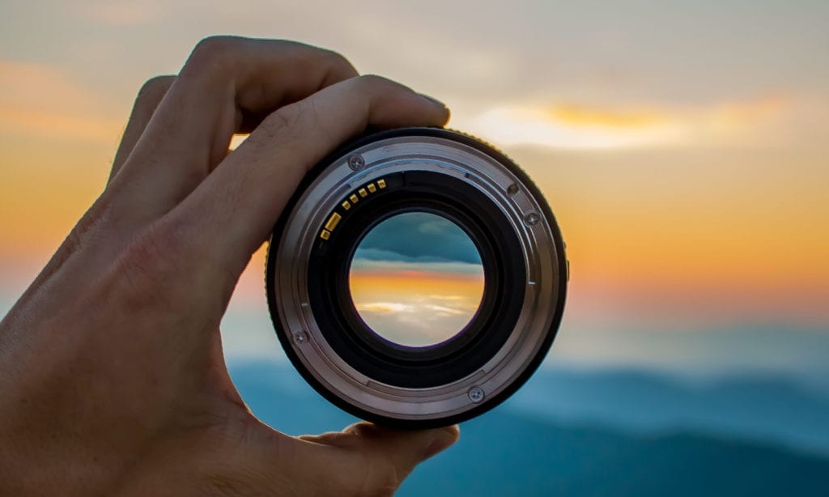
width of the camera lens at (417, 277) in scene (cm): 7
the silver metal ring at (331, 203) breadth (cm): 7
